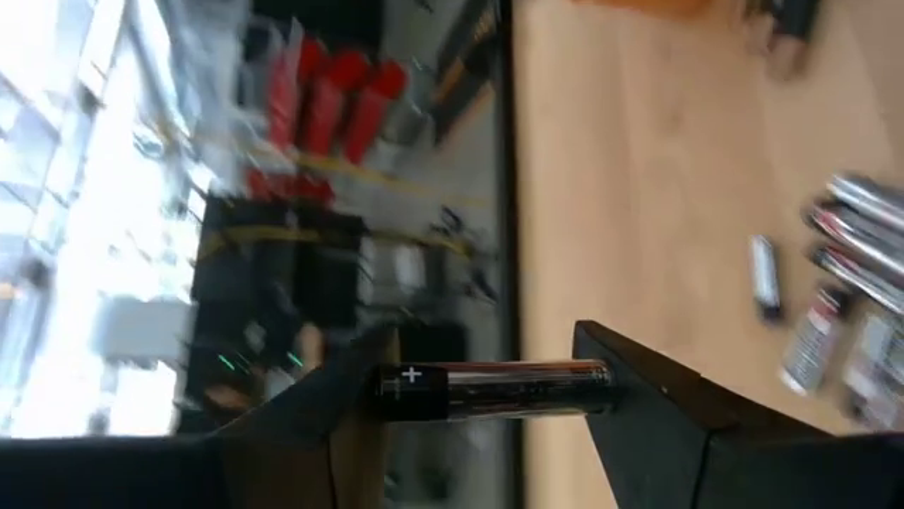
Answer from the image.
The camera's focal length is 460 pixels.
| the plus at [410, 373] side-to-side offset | 0.7 inches to the left |
